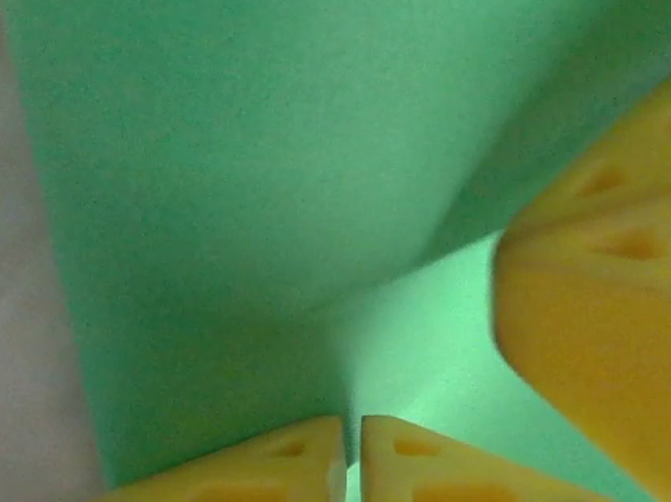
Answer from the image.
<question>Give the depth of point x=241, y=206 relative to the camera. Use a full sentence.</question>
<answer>The camera sees point x=241, y=206 at a depth of 6.9 cm.</answer>
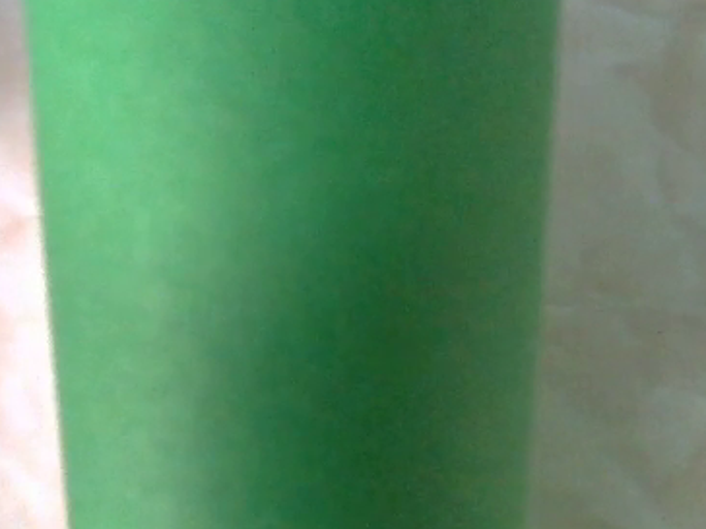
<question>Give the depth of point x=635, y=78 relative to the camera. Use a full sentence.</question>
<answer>The camera sees point x=635, y=78 at a depth of 13.6 cm.</answer>
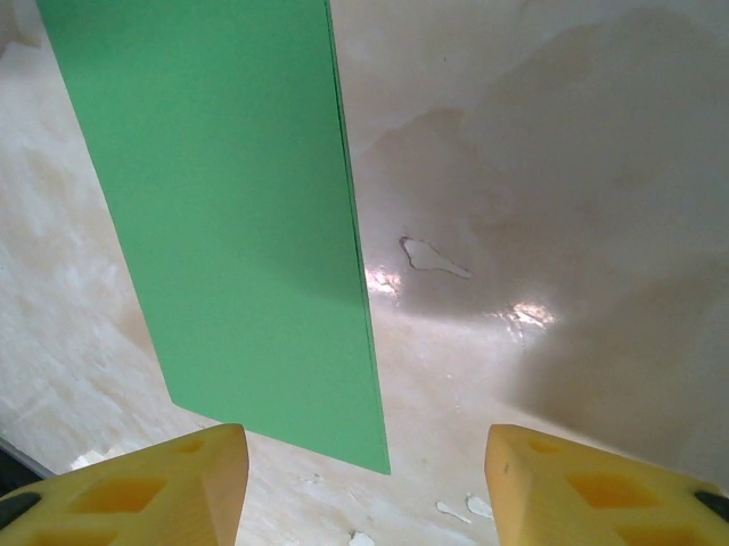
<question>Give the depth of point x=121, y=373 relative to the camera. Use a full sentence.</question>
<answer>The camera sees point x=121, y=373 at a depth of 20.0 cm.</answer>
